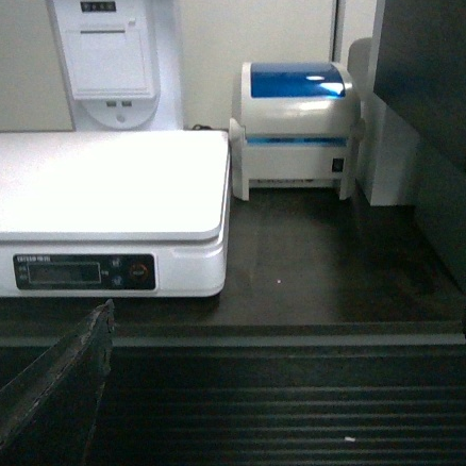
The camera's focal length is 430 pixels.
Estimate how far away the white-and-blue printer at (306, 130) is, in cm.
57.5
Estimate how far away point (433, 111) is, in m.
0.366
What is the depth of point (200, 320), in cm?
40.9
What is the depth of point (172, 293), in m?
0.406
